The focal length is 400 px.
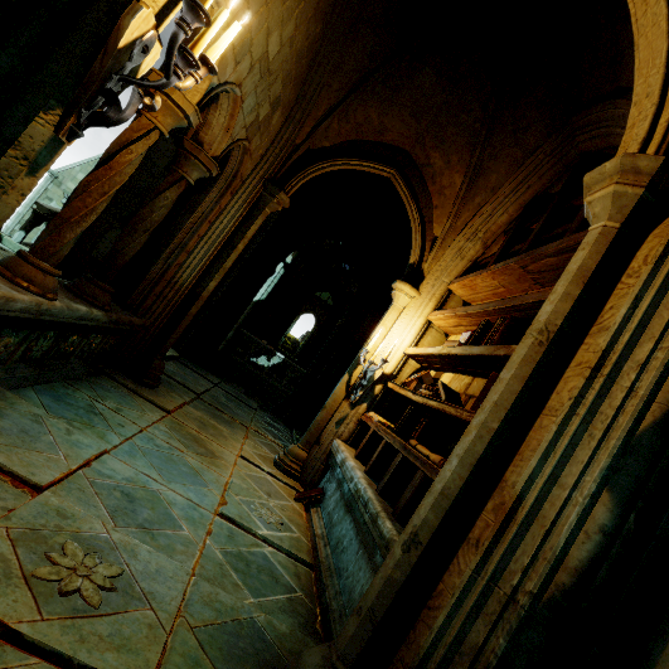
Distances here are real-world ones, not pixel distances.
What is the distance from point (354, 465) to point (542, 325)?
2865 millimetres

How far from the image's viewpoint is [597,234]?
79.4 inches

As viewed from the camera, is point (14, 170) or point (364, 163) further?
point (364, 163)

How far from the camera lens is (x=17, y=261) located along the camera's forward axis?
3.00 meters

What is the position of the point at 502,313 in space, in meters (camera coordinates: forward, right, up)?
(3.77, 1.62, 0.20)

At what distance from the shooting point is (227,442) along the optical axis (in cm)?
546

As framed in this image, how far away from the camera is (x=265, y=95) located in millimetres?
4399

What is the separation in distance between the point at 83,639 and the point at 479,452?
6.05 ft

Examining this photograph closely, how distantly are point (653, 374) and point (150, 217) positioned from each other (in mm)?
4227

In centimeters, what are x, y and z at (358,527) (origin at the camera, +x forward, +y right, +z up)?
(334, 21, -162)

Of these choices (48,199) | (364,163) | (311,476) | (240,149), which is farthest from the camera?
(48,199)

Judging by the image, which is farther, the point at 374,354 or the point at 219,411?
the point at 219,411

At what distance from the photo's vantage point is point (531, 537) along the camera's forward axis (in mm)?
1602

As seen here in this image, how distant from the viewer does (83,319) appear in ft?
12.1

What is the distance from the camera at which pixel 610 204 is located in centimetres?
201

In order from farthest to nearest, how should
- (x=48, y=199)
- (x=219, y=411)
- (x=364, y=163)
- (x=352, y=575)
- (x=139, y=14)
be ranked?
1. (x=48, y=199)
2. (x=219, y=411)
3. (x=364, y=163)
4. (x=352, y=575)
5. (x=139, y=14)

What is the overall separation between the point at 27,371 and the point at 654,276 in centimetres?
448

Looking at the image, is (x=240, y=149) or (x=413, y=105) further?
(x=413, y=105)

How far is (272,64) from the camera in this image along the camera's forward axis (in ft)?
13.5

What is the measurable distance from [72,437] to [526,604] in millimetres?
3164

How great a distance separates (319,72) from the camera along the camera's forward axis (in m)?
5.16

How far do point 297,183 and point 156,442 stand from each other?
3.95 meters

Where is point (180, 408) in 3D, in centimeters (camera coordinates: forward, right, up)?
(563, -207, -103)
